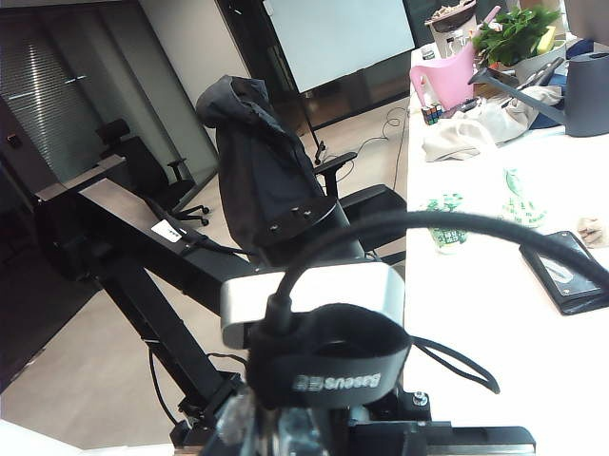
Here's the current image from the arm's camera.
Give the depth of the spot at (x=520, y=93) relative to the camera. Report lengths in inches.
42.9 inches
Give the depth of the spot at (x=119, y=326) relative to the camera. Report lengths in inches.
121.2 inches
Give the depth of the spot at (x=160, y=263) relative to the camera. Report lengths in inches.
14.3 inches
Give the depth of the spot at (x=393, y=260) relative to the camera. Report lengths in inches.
83.6 inches
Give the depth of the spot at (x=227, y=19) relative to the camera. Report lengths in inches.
190.7 inches
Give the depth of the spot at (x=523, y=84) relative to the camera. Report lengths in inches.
51.8 inches
